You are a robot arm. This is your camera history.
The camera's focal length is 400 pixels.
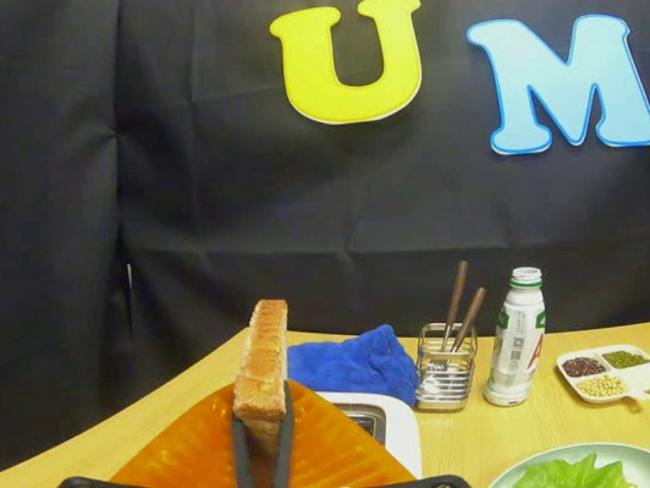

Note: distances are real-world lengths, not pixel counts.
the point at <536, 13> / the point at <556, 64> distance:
12.8 cm
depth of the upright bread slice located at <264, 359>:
13.6 cm
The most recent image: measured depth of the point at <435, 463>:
35.6 cm
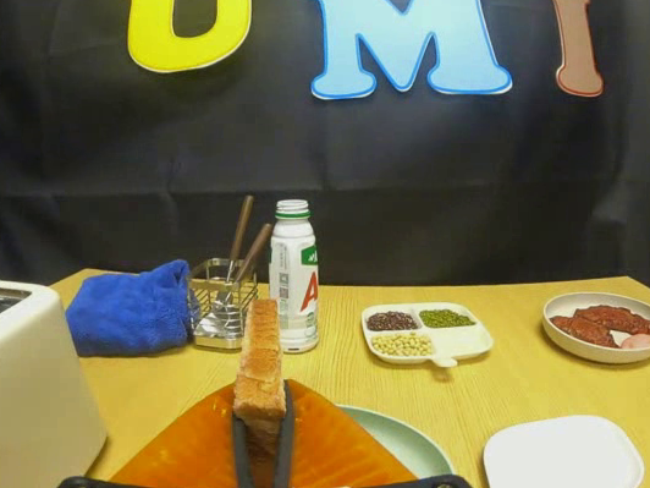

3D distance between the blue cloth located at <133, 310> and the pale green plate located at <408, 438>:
35.4 cm
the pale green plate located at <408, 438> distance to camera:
27.5 cm
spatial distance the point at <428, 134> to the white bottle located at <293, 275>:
37.8 cm
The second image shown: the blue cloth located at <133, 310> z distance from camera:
44.4 cm
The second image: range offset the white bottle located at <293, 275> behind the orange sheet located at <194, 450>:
35.2 cm
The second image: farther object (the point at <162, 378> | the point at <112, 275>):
the point at <112, 275>
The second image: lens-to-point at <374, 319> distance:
53.3 cm
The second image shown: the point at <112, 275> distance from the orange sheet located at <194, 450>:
49.5 cm
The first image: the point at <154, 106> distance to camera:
80.9 cm
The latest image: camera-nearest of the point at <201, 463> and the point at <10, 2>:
the point at <201, 463>
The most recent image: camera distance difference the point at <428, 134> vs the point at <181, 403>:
28.4 cm
